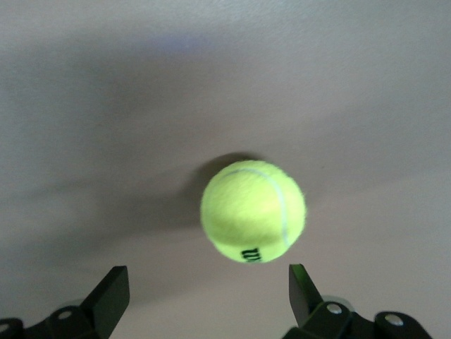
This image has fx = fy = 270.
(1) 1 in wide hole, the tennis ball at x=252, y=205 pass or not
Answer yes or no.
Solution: No.
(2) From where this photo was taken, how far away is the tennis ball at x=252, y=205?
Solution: About 15.6 cm from the camera.
